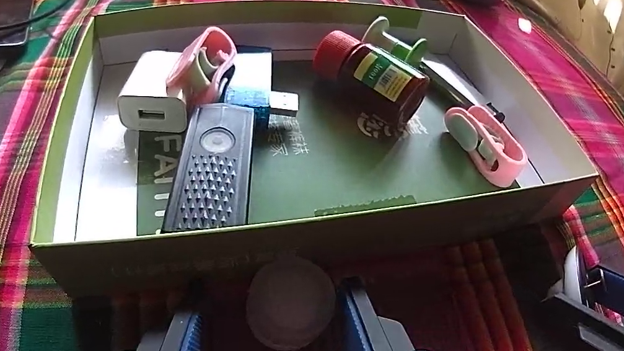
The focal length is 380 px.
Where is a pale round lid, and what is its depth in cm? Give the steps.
Location: (290, 311)
Edges: (263, 344), (314, 264)
Size in the image = sqrt((314 - 263)^2 + (344 - 264)^2) = 95 px
Physical size: about 3.0 cm
Depth = focal length * physical size / size in the image = 380 * 3.0 / 95 = 12.0 cm
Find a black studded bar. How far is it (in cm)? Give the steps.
Location: (211, 178)
Edges: (178, 166), (249, 171)
Size in the image = sqrt((249 - 178)^2 + (171 - 166)^2) = 71 px
Physical size: about 2.5 cm
Depth = focal length * physical size / size in the image = 380 * 2.5 / 71 = 13.4 cm
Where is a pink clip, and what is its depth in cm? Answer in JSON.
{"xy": [205, 63], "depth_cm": 16.9}
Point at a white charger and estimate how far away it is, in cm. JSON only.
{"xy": [152, 100], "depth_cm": 15.8}
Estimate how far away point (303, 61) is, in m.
0.219
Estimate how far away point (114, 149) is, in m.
0.163
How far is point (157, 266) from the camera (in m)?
0.110
